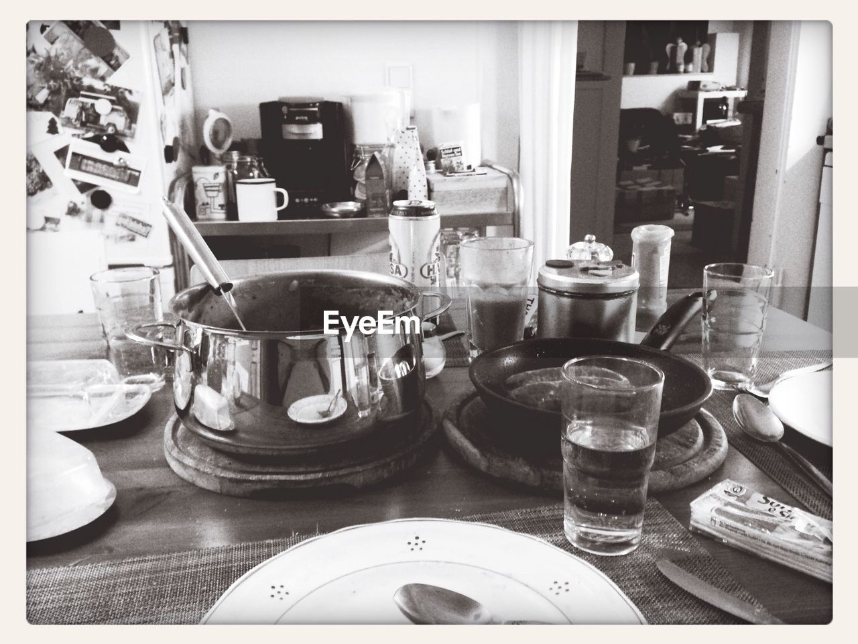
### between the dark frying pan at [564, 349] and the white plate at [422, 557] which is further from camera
The farther one is the dark frying pan.

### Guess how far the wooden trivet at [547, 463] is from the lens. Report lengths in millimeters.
791 mm, roughly.

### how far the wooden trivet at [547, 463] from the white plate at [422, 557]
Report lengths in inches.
I get 6 in.

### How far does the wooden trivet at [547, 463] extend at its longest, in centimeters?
That's around 23 cm.

